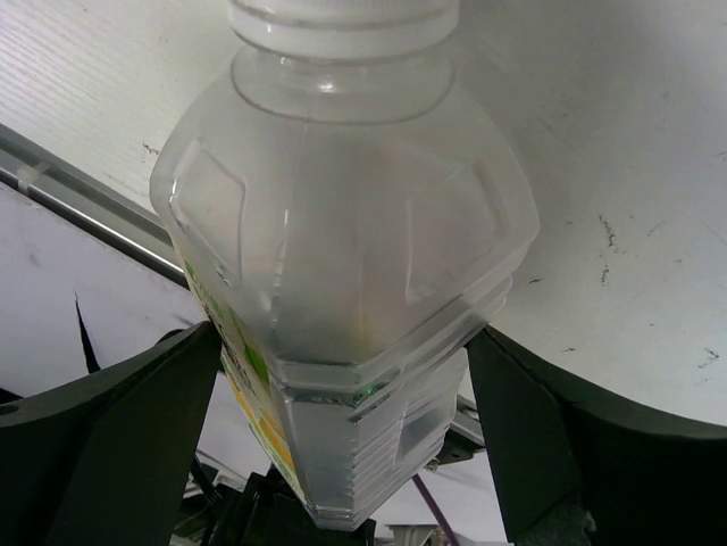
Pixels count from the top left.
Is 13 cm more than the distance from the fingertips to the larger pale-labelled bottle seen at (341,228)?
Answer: Yes
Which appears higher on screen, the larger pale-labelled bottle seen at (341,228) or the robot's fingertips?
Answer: The larger pale-labelled bottle seen at (341,228)
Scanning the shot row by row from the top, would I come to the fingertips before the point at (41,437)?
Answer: Yes
